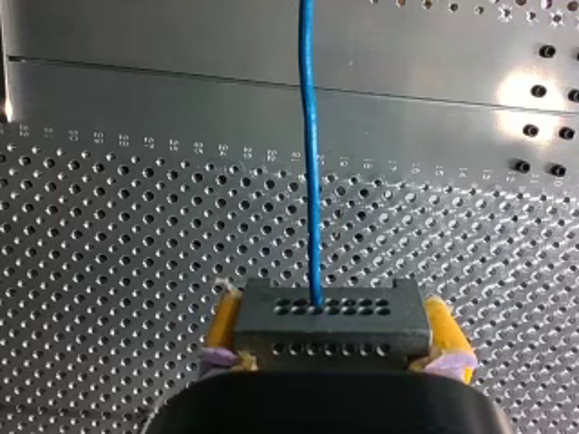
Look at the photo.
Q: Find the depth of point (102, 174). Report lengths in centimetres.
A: About 46.3 cm
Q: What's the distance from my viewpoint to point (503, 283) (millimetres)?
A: About 471 mm
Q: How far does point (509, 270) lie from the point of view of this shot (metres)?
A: About 0.467 m
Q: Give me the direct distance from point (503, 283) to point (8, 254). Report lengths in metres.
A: About 0.434 m
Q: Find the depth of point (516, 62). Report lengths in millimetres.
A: About 418 mm
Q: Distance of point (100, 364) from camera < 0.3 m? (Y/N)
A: N
